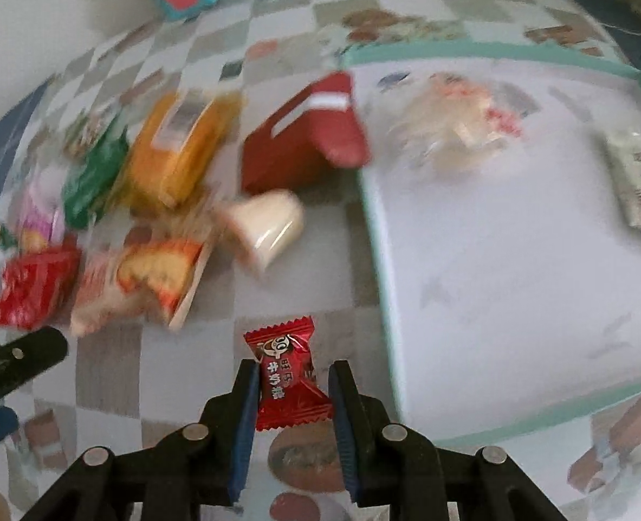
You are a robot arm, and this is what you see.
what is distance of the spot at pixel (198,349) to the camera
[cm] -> about 17.1 cm
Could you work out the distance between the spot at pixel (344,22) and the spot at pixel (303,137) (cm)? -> about 18.5 cm
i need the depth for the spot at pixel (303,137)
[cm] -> about 15.0 cm
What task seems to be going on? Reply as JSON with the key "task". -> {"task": "picking up packaged snacks and placing them in the tray"}
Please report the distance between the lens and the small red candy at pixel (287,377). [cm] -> about 11.2 cm
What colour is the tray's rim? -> Light teal green
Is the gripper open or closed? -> Partly open
